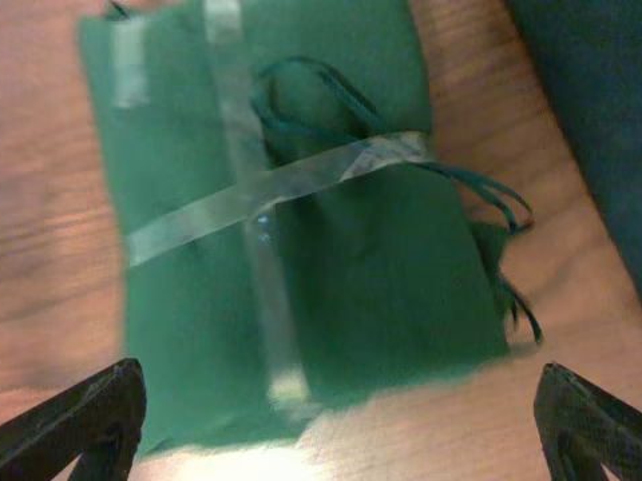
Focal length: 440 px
The z-distance from the camera to the green cloth at column 399, row 302 is 14 cm.
Centering the tool tip on the green cloth at column 399, row 302 calls for a sideways translation of 2 cm to the right.
